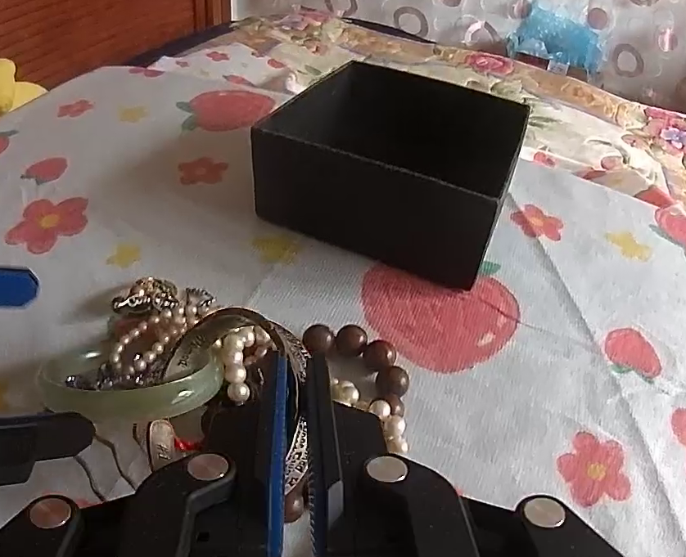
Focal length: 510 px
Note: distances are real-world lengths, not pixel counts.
point-to-point distance the spot at pixel (217,476)–the spot at pixel (506,372) = 168 mm
point-to-point distance the spot at pixel (214,209)–the spot at pixel (440,2) = 1988 mm
point-to-point distance the spot at pixel (164,481)–the spot at pixel (625,292) = 268 mm
viewer distance to the spot at pixel (440,2) = 1862 mm
range to the spot at pixel (625,292) = 260 mm
